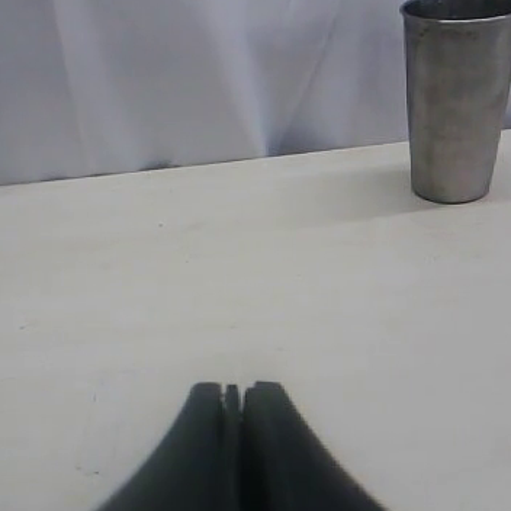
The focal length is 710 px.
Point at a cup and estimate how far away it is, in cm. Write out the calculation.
Location: (459, 95)
Edges: (407, 100), (509, 94)
Span in the image = √((509 - 407)² + (100 - 94)²) = 102 px
Real span ≈ 7.2 cm
Distance from the camera = focal length × real span / span in the image = 710 × 7.2 / 102 = 50.1 cm
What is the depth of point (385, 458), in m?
0.357
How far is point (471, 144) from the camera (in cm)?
53.7
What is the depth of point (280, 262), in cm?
52.0
